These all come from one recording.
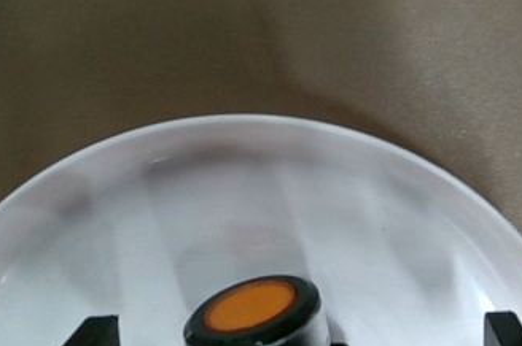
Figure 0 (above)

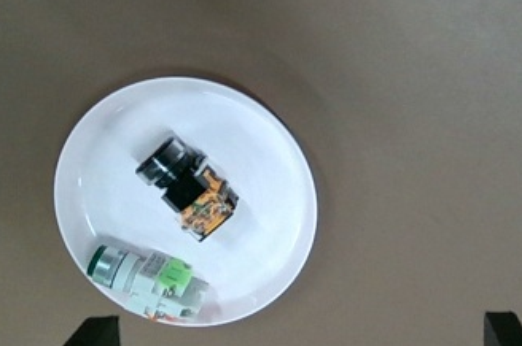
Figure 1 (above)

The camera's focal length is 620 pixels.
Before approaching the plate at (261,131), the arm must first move 4 cm to the left and 1 cm up.
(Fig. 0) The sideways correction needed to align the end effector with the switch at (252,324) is 1 cm to the left.
